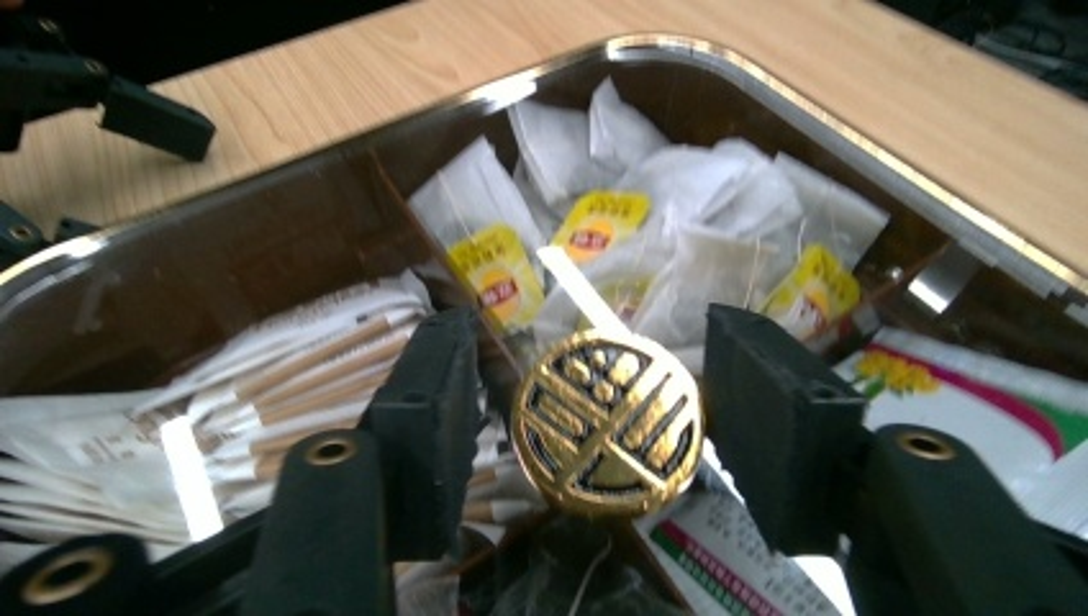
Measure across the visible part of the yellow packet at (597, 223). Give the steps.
Real size ≈ 2.7 cm
Edge pixels: (568, 253), (628, 193)
Size in the image = sqrt((628 - 568)^2 + (253 - 193)^2) = 85 px
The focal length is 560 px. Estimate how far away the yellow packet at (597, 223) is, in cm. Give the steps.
Depth = focal length * real size / size in the image = 560 * 2.7 / 85 = 17.8 cm
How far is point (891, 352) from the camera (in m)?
0.16
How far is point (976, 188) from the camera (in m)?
0.24
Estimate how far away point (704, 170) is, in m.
0.17
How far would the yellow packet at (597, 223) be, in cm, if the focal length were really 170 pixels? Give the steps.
Depth = focal length * real size / size in the image = 170 * 2.7 / 85 = 5.4 cm
